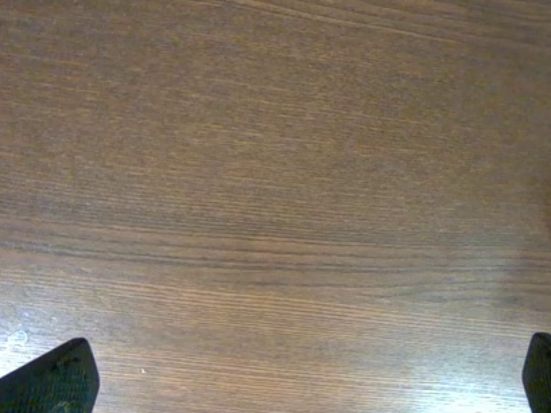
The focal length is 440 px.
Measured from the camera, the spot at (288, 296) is 0.284 metres away.
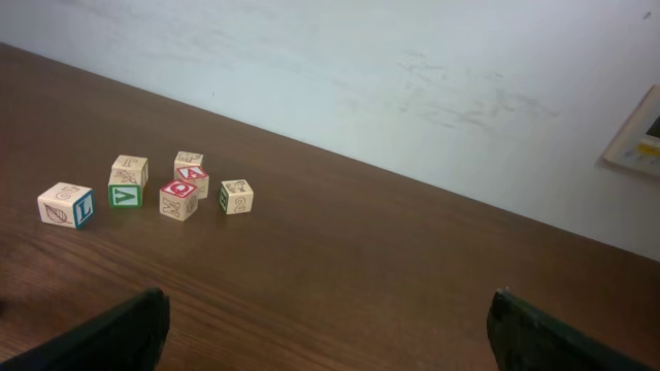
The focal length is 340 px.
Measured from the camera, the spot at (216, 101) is 0.659 metres away.
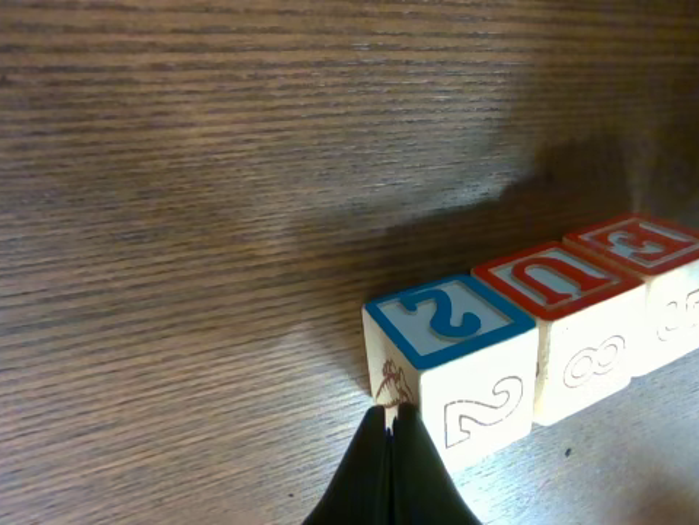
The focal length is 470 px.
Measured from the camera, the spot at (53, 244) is 0.087 metres away.
